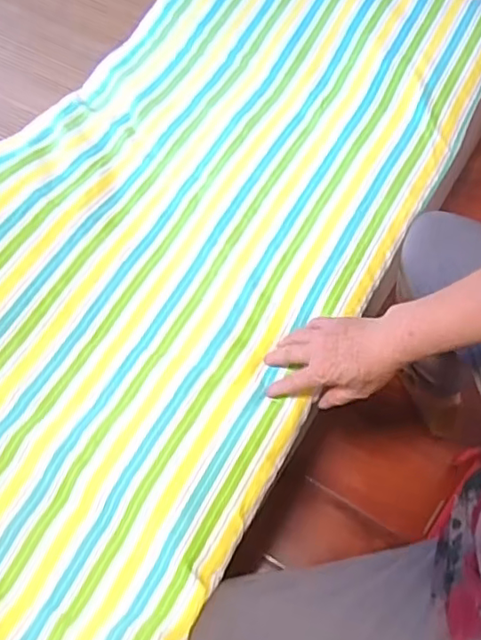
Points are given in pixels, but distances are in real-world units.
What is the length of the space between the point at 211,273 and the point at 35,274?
200 millimetres

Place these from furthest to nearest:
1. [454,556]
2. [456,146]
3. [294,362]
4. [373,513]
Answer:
[373,513], [456,146], [294,362], [454,556]

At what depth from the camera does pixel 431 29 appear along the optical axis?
2.709ft

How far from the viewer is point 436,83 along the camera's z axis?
0.782 metres

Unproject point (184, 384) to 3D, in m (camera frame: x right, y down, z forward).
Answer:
(-0.060, 0.070, 0.631)

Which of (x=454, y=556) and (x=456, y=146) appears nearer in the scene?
(x=454, y=556)

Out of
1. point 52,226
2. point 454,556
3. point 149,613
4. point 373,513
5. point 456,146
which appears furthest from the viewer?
point 373,513

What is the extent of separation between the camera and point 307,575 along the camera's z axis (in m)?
0.532

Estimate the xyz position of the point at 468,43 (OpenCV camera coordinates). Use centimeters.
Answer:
(33.2, -40.1, 81.3)

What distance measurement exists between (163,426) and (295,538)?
0.470 m

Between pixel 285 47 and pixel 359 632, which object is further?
pixel 285 47

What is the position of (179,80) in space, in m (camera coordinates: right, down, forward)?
(-0.089, -0.354, 0.840)

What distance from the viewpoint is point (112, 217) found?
2.327 feet

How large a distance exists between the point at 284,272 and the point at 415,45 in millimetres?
417

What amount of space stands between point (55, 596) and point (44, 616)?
1.8 centimetres

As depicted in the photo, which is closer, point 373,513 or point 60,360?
point 60,360

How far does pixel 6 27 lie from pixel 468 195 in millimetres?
984

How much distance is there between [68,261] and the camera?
0.671 meters

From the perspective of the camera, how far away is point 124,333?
0.653m

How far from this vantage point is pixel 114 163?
752mm

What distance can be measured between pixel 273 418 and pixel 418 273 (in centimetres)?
24.1

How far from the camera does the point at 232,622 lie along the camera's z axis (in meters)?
0.511

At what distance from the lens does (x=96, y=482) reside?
0.587 metres
